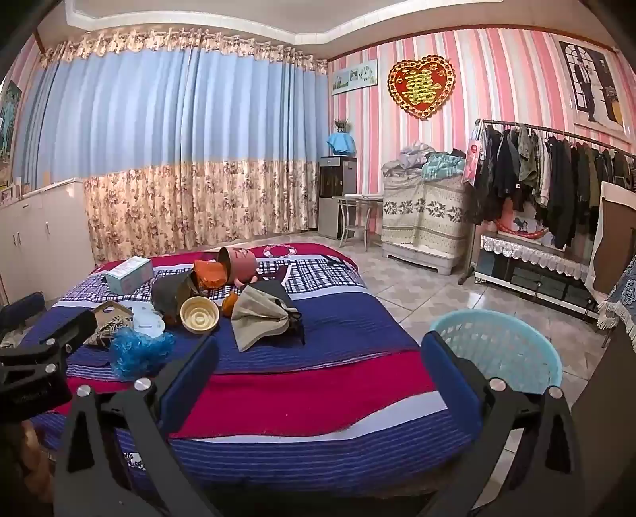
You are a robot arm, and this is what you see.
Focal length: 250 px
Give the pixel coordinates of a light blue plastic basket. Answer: 505,350
